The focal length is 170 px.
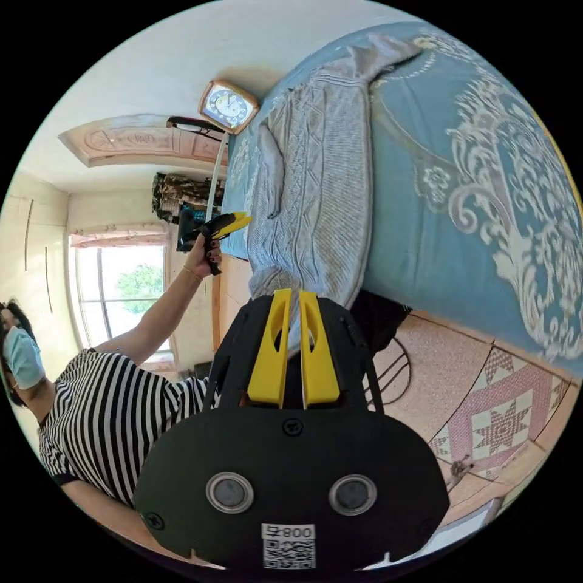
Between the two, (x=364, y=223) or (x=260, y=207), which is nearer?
(x=364, y=223)

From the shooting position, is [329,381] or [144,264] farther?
[144,264]

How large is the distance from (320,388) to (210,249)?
39.0cm

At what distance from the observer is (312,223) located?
0.321m

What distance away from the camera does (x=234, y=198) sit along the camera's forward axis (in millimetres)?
764

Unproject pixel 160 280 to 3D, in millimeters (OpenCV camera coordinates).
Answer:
(-2268, -279, 2395)

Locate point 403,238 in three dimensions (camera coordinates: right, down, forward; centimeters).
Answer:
(15.1, -7.9, 19.7)

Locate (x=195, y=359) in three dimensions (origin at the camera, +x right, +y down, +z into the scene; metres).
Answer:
(-2.016, 1.305, 3.058)

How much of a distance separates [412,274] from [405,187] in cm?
12.6

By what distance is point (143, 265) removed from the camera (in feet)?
7.017

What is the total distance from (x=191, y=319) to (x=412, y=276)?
327.6cm

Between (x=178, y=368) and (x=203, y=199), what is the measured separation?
3173 mm

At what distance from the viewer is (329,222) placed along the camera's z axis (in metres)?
0.287

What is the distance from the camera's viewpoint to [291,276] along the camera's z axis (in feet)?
1.387

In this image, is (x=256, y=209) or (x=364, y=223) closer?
(x=364, y=223)

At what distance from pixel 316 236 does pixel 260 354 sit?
0.921 ft

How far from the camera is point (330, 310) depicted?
0.324 ft

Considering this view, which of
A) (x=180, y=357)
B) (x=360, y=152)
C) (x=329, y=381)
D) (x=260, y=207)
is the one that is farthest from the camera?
(x=180, y=357)

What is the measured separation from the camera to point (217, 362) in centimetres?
6.9

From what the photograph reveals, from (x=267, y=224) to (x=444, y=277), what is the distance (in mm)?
454

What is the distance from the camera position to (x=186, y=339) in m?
2.807

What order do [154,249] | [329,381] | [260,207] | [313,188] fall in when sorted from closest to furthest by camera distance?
[329,381]
[313,188]
[260,207]
[154,249]

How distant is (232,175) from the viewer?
806 millimetres
